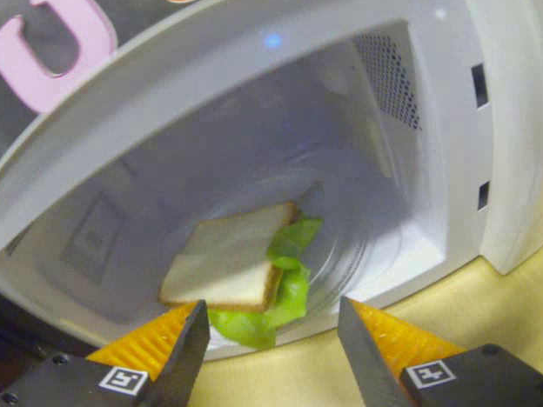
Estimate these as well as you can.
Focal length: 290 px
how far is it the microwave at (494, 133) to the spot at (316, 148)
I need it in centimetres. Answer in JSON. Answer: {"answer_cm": 25.6}
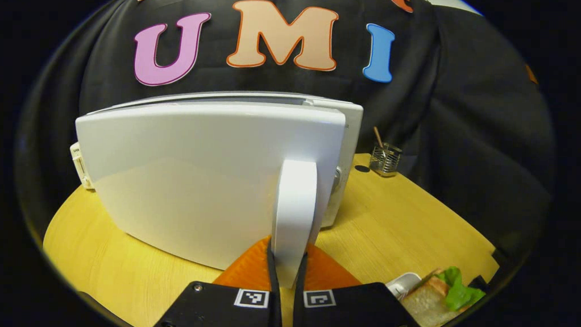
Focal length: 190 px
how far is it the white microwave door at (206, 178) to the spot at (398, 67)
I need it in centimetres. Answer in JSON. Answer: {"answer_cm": 79.8}
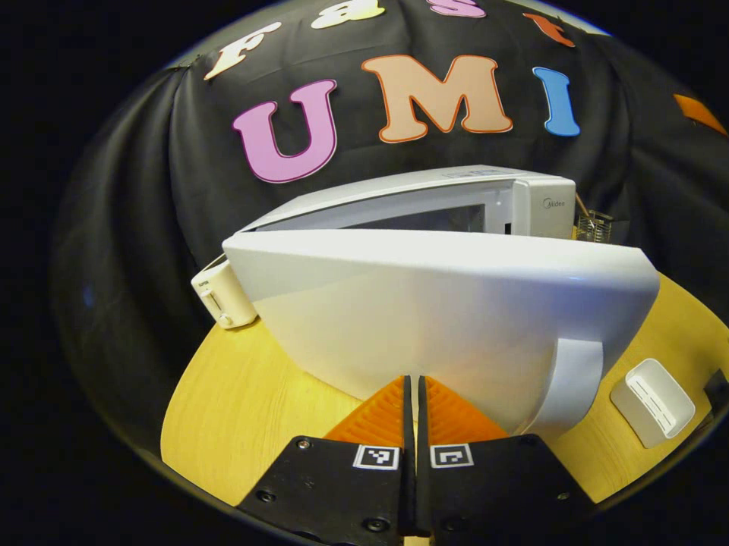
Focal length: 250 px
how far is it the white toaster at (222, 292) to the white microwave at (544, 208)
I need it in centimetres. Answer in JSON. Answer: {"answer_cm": 55.8}
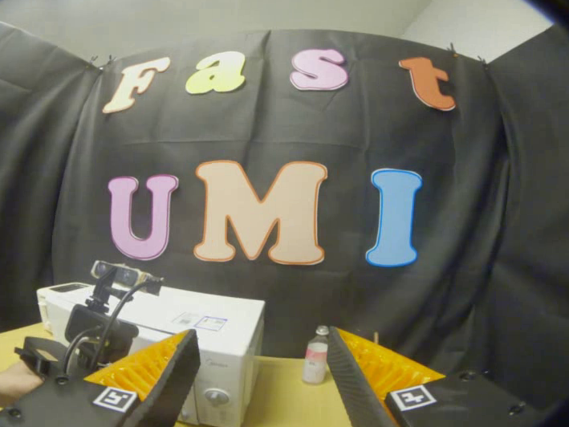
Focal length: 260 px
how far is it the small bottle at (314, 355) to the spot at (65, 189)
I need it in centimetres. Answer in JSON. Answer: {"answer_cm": 109.1}
